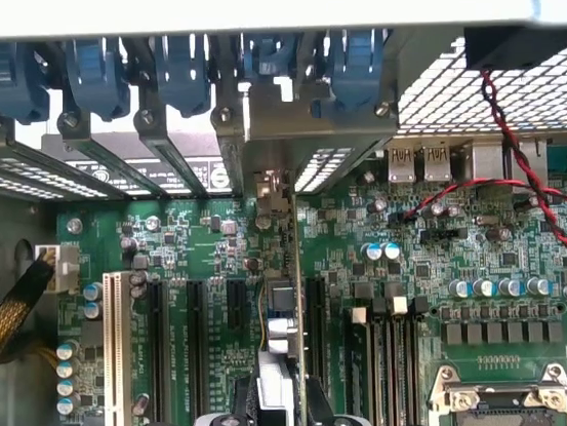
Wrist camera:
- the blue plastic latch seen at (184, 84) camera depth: 9.2 centimeters.
